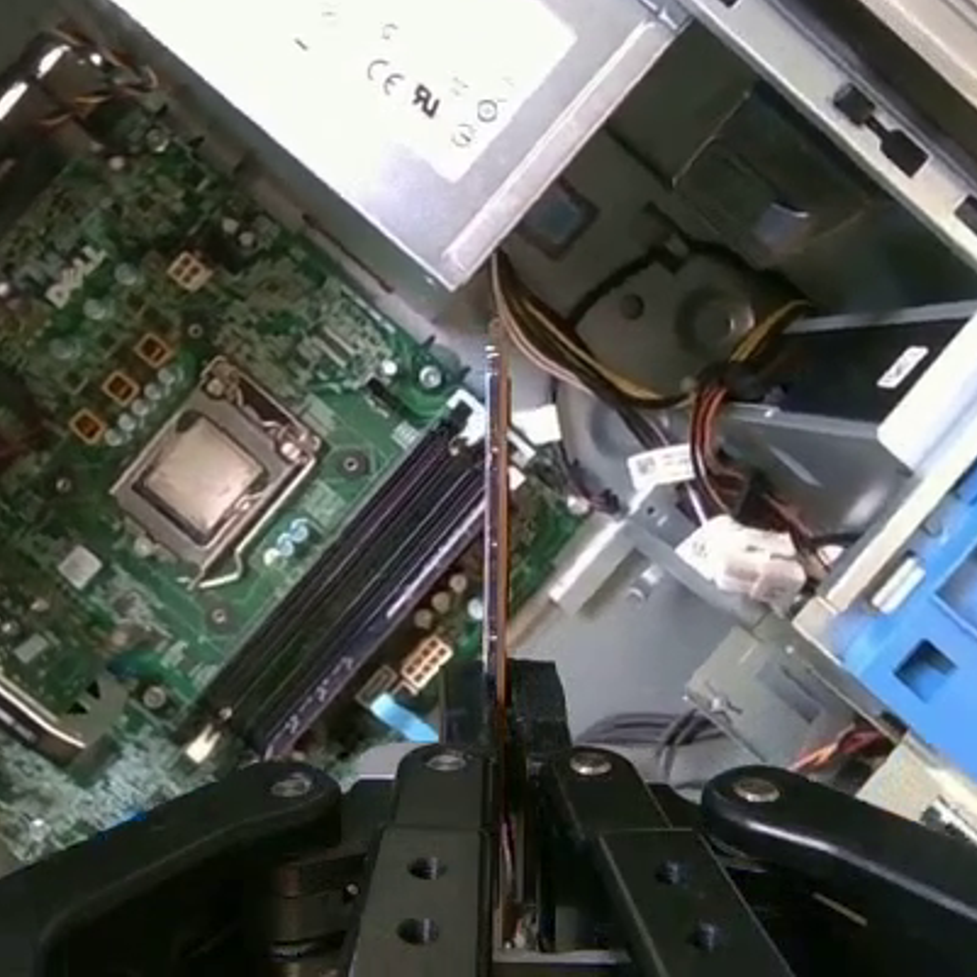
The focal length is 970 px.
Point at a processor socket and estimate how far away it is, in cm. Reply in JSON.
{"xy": [227, 459], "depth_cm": 35.0}
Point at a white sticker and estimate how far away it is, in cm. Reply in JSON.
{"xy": [659, 466], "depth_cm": 33.4}
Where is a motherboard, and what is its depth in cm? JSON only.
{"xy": [144, 515], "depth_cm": 34.9}
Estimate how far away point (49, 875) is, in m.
0.087
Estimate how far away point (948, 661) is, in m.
0.207
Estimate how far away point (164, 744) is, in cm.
35.9
